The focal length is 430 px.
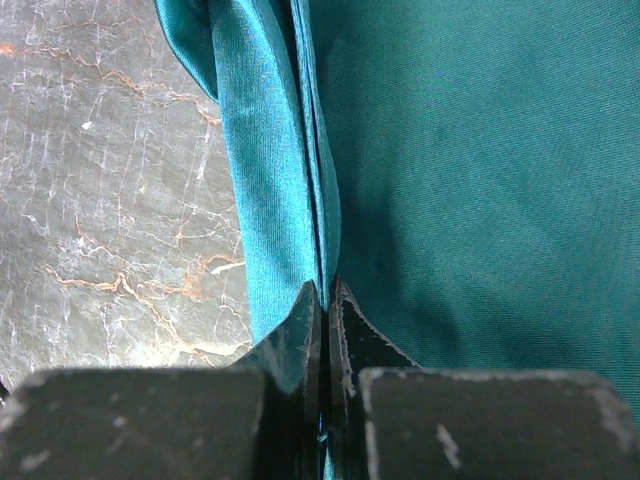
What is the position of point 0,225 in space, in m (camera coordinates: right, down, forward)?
(-0.187, -0.009, 0.256)

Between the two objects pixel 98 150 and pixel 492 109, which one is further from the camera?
pixel 98 150

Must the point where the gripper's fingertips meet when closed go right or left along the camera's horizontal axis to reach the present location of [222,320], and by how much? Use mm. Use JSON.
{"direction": "left", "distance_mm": 43}

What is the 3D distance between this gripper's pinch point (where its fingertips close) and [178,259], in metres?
0.078

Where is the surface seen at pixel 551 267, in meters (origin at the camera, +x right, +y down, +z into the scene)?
(0.068, 0.008, 0.124)

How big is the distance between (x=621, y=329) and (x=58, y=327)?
0.251m

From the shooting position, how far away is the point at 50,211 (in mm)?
234

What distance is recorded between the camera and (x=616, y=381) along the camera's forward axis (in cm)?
11.7

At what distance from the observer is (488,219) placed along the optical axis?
13.2 centimetres

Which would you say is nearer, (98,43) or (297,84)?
(297,84)

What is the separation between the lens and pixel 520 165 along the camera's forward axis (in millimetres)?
128

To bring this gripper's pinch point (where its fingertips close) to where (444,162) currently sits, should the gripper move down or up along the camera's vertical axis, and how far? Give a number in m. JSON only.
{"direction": "up", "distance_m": 0.042}

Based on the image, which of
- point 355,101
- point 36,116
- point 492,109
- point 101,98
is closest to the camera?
point 492,109

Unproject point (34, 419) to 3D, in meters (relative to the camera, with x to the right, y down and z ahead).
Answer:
(-0.021, 0.013, 0.032)

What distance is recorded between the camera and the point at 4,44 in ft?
0.831

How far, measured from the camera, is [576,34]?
0.122 meters

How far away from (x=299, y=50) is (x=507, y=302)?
107 millimetres

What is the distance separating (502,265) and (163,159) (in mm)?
149

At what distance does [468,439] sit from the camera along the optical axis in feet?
0.100

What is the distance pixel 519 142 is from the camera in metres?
0.128

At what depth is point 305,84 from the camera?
145mm

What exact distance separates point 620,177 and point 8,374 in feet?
1.023

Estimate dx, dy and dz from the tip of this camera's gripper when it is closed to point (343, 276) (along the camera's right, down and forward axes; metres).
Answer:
(0.006, -0.004, 0.006)

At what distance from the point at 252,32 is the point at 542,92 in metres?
0.105

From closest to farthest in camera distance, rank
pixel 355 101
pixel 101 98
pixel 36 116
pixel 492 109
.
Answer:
pixel 492 109 < pixel 355 101 < pixel 101 98 < pixel 36 116

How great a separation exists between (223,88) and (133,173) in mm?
66

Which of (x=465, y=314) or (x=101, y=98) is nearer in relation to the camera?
(x=465, y=314)
